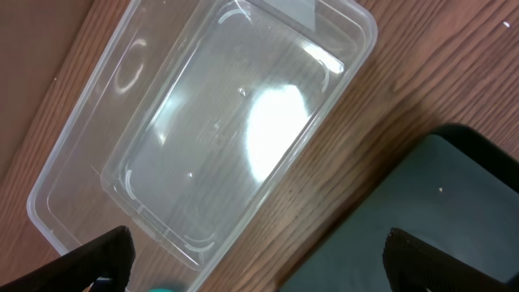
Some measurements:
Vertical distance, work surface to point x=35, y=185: 0.00 m
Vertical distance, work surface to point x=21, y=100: 0.02 m
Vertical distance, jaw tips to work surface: 0.21 m
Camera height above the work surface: 0.30 m
